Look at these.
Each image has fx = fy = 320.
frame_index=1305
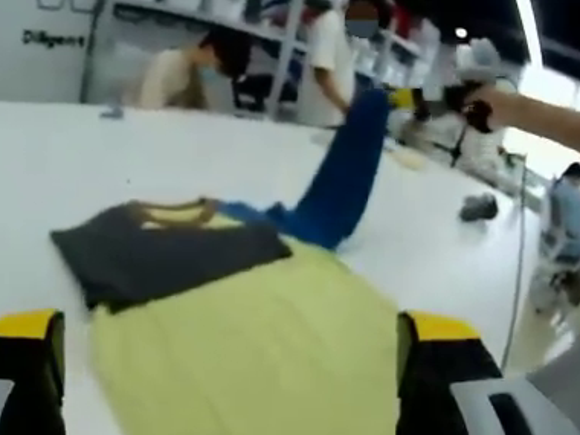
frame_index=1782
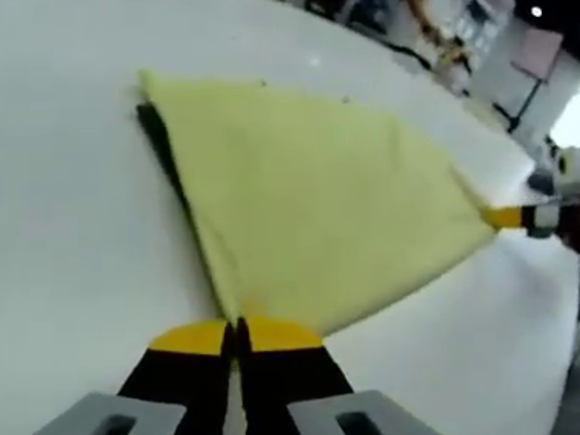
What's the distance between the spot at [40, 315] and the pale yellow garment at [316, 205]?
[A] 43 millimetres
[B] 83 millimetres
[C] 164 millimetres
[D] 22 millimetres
[C] 164 millimetres
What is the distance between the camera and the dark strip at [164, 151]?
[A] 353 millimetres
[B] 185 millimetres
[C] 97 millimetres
[B] 185 millimetres
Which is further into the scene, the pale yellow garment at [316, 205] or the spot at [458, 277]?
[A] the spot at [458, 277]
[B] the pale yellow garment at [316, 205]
[A] the spot at [458, 277]
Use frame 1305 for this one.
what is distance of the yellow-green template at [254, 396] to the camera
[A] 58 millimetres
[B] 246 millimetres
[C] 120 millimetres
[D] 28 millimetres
[B] 246 millimetres
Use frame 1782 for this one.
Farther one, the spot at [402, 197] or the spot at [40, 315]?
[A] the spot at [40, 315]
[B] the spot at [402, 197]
[B] the spot at [402, 197]
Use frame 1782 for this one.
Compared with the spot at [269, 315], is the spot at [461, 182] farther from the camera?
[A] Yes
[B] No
[A] Yes
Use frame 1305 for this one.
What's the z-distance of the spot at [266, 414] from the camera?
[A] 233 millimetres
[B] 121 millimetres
[A] 233 millimetres
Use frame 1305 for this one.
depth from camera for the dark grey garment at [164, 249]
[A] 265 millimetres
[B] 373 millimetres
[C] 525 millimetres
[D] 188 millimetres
[B] 373 millimetres
